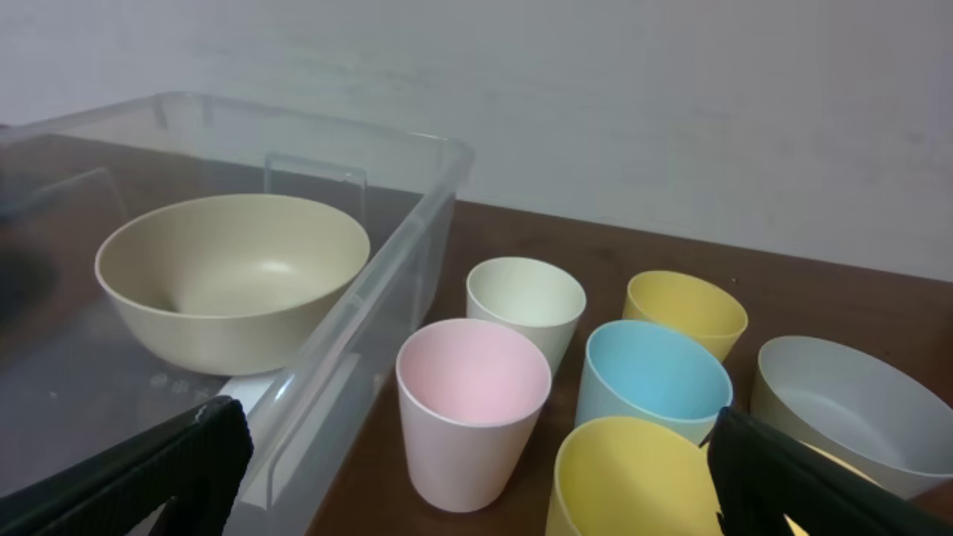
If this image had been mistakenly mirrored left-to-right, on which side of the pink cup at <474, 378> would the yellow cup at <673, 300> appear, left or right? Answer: left
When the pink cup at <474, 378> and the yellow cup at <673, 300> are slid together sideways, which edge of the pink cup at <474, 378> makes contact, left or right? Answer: right
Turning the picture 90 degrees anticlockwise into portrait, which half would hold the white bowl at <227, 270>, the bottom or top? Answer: bottom
